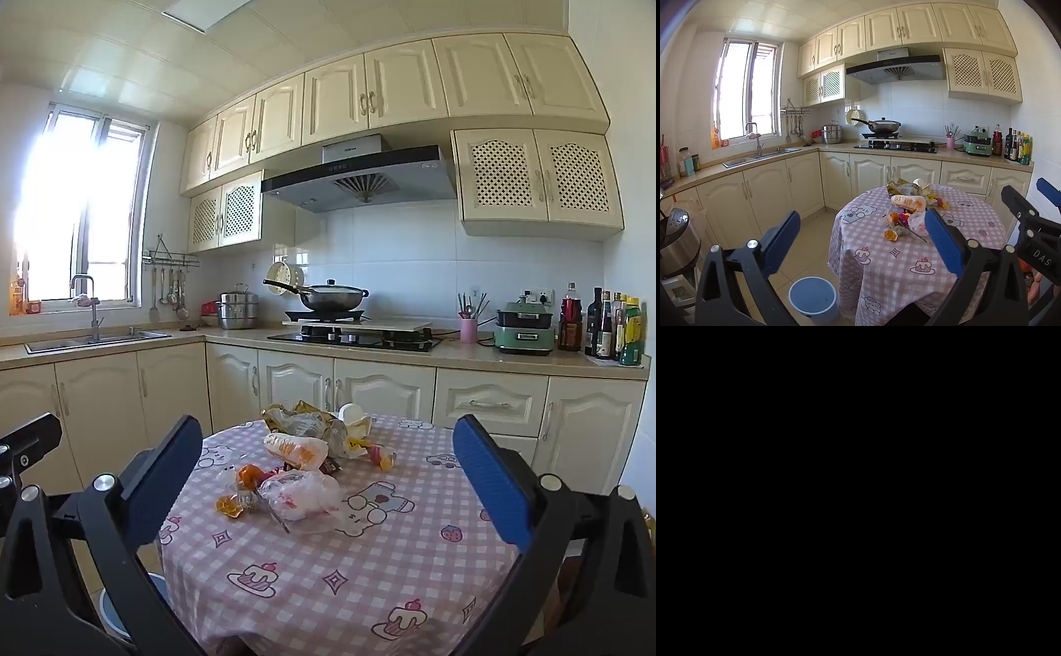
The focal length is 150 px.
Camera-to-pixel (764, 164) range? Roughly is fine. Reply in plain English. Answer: 1.09 metres or so.
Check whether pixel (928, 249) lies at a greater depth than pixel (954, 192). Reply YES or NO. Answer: NO.
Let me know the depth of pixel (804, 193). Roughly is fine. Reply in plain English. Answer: 1.51 metres.
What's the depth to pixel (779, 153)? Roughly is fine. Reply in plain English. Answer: Approximately 1.39 metres.
